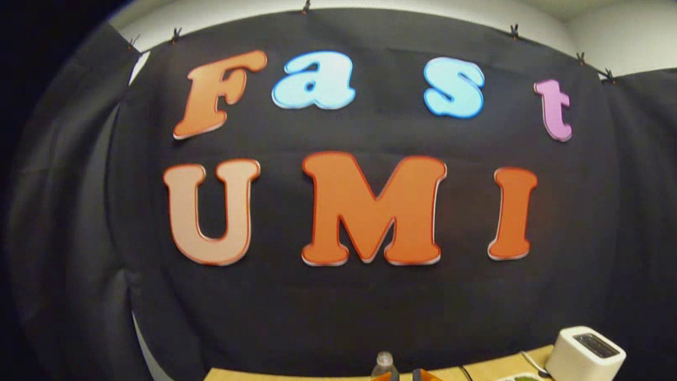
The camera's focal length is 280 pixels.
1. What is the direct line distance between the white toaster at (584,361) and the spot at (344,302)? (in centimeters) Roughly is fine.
64 centimeters
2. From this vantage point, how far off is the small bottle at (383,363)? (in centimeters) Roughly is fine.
40 centimeters
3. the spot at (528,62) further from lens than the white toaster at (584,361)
yes
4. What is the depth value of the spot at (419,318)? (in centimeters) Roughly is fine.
62 centimeters
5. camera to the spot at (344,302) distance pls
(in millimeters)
618 millimeters
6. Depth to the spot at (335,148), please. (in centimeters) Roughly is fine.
58 centimeters
